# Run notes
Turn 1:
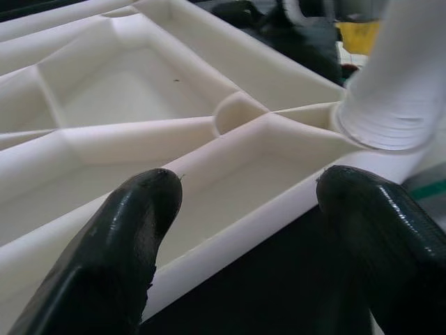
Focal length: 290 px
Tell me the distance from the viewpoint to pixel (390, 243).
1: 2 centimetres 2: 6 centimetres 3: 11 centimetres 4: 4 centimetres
2: 6 centimetres
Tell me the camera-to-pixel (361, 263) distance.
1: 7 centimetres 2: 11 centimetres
1: 7 centimetres
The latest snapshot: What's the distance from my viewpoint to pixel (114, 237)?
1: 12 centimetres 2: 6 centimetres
2: 6 centimetres
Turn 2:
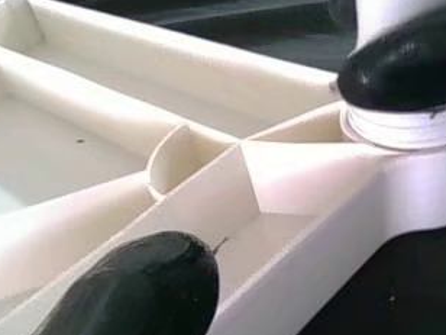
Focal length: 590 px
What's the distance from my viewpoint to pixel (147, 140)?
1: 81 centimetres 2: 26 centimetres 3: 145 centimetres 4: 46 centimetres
2: 26 centimetres
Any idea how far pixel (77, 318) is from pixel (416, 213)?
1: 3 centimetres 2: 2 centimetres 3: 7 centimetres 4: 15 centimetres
4: 15 centimetres
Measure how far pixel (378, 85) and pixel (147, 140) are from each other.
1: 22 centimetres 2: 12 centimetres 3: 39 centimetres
2: 12 centimetres
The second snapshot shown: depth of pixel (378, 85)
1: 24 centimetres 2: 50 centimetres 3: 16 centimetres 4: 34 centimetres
3: 16 centimetres
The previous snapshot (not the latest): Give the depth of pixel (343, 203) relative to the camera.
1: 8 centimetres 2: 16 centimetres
1: 8 centimetres
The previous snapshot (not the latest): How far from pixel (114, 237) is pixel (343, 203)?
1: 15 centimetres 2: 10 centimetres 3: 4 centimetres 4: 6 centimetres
4: 6 centimetres
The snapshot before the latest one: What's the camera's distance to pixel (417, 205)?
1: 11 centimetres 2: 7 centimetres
2: 7 centimetres
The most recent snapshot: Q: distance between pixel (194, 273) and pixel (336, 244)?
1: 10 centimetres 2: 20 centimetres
1: 10 centimetres
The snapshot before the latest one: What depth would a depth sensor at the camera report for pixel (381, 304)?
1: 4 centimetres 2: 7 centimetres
2: 7 centimetres
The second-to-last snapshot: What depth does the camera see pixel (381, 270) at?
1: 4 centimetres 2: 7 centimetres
2: 7 centimetres
